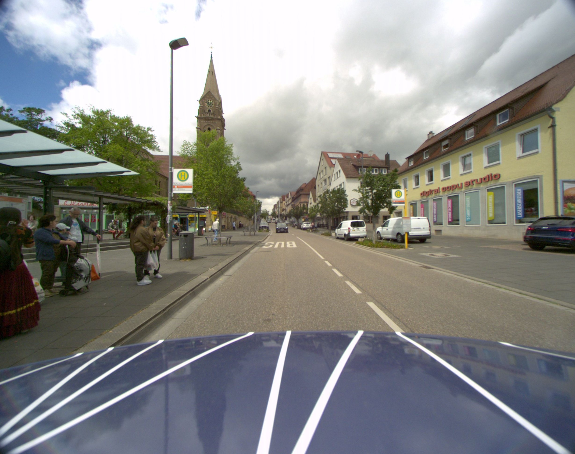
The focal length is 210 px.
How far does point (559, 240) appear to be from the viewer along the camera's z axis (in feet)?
28.0

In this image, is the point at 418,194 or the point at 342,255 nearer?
the point at 342,255

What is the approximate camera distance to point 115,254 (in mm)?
9593

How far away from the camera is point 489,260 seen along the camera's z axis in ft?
27.6

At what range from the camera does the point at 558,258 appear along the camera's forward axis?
8.24 metres

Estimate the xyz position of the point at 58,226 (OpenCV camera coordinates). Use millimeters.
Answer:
(-4987, -3, 4693)

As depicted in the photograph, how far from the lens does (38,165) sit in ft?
10.9

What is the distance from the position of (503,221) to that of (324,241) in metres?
12.4

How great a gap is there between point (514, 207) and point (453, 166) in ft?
20.5

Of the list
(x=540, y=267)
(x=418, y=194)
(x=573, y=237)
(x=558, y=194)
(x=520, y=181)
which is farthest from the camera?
(x=418, y=194)

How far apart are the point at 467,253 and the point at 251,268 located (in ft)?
33.1

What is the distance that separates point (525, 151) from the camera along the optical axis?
13.3m

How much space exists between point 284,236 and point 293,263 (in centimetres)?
1676

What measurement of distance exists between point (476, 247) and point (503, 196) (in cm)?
623

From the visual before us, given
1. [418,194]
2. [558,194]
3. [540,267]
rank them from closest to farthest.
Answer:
[540,267] < [558,194] < [418,194]

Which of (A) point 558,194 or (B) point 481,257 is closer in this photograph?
(B) point 481,257

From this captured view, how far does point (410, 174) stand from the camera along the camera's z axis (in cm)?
2441

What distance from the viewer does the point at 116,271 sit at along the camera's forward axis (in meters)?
6.58

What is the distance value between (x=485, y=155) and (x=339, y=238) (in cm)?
1254

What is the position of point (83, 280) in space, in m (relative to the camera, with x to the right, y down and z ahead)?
(-3.89, 1.02, 4.10)

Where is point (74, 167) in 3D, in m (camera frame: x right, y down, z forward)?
(-3.59, -1.01, 3.61)

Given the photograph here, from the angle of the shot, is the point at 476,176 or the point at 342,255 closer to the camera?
the point at 342,255

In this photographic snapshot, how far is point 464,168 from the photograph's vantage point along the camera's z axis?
17.6m
